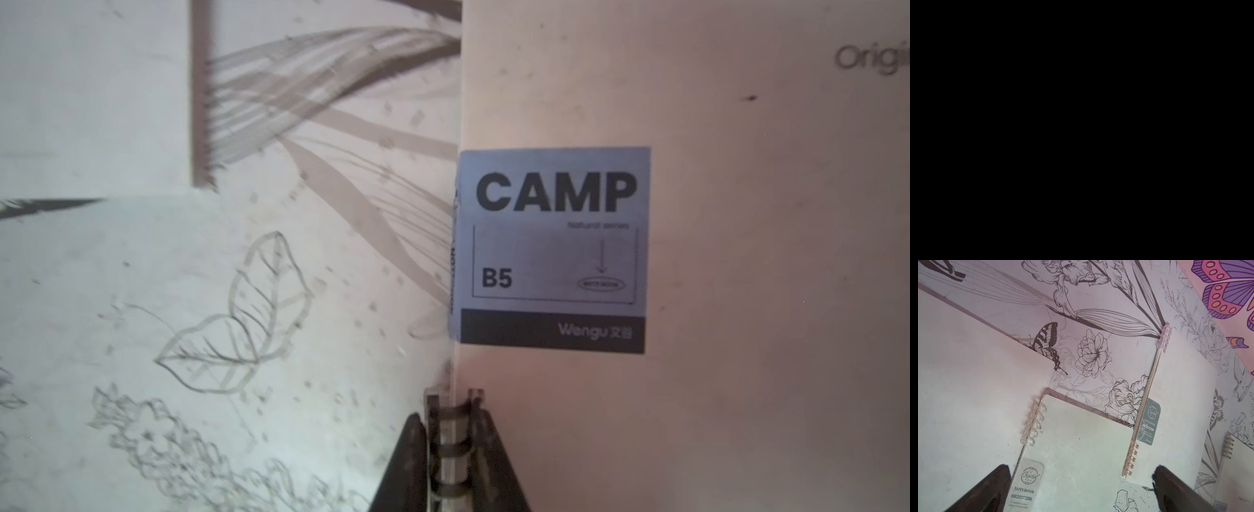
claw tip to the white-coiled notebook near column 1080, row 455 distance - 11.6 cm
